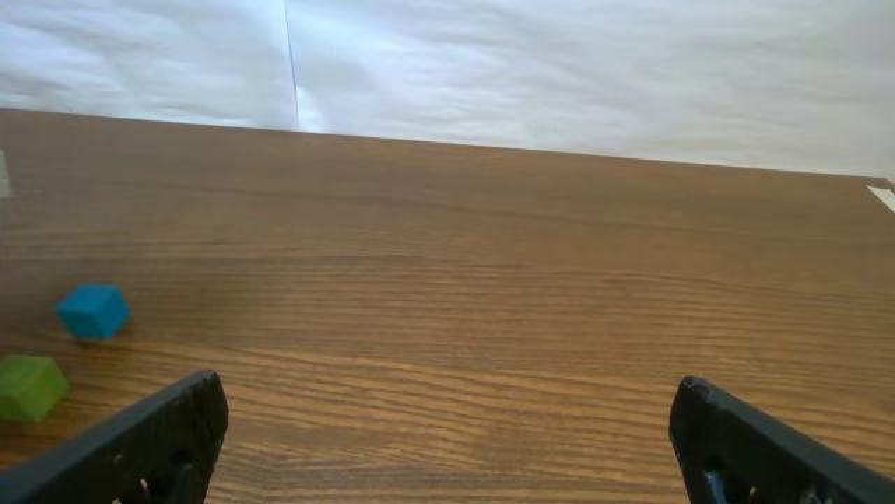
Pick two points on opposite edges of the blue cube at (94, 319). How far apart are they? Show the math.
Real size: about 3.7 cm
Opposite edges: (94, 286), (94, 339)
Apparent size = 339 - 286 = 53 px
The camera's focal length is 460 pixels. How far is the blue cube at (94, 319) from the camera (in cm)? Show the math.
Depth = focal length * real size / apparent size = 460 * 3.7 / 53 = 32.1 cm
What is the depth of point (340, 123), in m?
0.62
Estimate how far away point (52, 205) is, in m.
0.45
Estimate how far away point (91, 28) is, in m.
0.57
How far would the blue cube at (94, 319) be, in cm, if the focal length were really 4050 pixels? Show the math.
Depth = focal length * real size / apparent size = 4050 * 3.7 / 53 = 282.7 cm
